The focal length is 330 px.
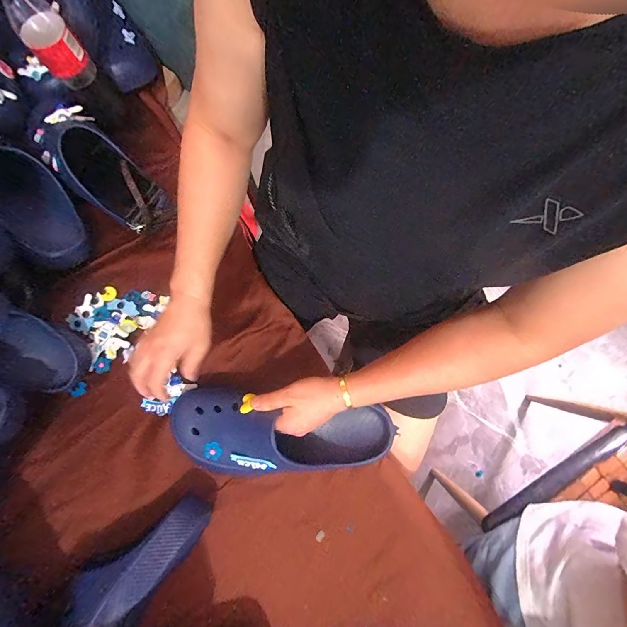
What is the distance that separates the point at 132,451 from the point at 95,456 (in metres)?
0.055

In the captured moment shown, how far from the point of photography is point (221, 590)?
1.529ft

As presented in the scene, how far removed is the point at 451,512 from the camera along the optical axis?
992 millimetres

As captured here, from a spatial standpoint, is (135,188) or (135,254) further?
(135,254)

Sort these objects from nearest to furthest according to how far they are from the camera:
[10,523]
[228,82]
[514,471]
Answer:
[228,82] < [10,523] < [514,471]

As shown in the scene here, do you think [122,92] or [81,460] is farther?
[122,92]

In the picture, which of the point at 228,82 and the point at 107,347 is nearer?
the point at 228,82

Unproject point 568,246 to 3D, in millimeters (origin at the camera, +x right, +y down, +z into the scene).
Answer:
(171, -45, 223)

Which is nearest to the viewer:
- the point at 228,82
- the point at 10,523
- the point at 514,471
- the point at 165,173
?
the point at 228,82

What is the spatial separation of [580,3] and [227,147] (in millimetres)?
335

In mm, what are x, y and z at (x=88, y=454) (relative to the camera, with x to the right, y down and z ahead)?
(-349, 219, 513)

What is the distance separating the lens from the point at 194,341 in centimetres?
40.7

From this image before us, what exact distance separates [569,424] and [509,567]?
0.723 meters

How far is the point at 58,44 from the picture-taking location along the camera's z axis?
46.2 cm

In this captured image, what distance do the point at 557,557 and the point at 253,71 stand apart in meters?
0.806

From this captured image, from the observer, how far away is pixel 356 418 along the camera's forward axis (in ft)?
1.619

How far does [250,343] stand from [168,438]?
19.3cm

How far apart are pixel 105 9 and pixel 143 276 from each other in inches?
18.97

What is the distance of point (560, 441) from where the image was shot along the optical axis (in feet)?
3.604

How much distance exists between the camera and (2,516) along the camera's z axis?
1.486 ft

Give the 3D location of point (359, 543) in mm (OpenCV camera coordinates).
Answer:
(67, 336, 484)

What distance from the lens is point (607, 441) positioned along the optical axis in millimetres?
692

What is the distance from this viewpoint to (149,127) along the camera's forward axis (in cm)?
61.7
